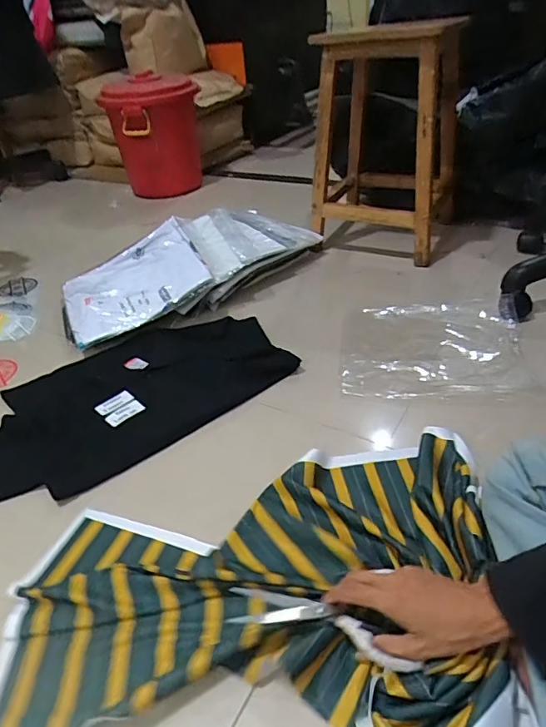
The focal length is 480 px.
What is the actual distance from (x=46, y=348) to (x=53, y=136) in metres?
1.56

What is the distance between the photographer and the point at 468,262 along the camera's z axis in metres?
1.25

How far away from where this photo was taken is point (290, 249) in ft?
3.84

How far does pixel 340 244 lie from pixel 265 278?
32.0cm

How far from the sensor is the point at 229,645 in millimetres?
499

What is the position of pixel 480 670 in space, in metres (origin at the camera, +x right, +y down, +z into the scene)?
(0.192, 0.284, 0.441)

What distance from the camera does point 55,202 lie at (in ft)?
5.95

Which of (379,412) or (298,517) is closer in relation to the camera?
(298,517)

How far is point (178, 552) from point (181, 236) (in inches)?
29.15

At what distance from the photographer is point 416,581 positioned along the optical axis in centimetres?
47.1

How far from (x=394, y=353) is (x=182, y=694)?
65.0cm

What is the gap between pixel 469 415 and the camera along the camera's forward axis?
2.524 ft

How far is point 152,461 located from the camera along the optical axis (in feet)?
2.57

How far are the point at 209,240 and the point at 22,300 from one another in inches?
20.02

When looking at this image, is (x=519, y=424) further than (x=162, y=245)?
No

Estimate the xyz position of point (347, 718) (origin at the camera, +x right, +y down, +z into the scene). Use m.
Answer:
(0.071, 0.340, 0.458)

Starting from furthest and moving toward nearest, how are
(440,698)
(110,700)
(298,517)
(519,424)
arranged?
(519,424) → (298,517) → (110,700) → (440,698)

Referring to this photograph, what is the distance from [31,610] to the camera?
1.847 feet

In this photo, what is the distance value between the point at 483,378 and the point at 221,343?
1.571ft

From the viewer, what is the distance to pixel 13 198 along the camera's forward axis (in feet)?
6.06

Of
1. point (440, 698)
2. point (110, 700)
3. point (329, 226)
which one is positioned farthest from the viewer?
point (329, 226)

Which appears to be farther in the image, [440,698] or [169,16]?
[169,16]

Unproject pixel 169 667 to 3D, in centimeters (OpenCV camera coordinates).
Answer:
(-11.0, 32.2, 50.6)
